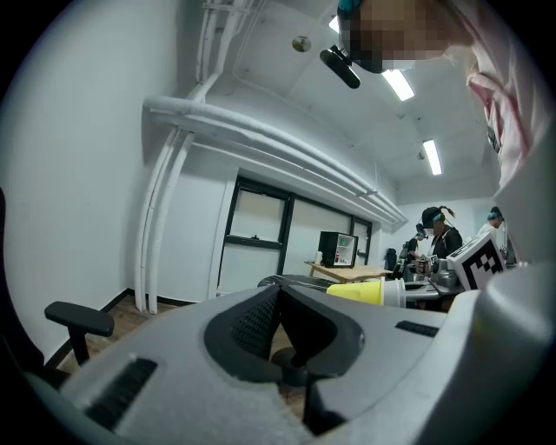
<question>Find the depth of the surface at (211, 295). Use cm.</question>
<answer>134.3 centimeters</answer>
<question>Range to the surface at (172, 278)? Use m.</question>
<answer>1.183 meters</answer>
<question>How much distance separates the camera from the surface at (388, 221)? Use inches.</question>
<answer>123.4 inches</answer>
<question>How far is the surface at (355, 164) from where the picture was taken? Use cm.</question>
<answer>243.8 centimeters</answer>
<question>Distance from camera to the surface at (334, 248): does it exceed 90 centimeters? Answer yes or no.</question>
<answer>yes</answer>
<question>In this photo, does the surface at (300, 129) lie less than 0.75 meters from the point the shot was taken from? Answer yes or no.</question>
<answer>no</answer>
